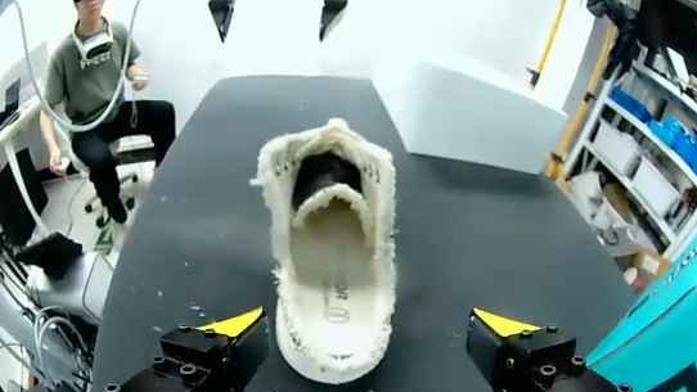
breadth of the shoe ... 7.4 cm
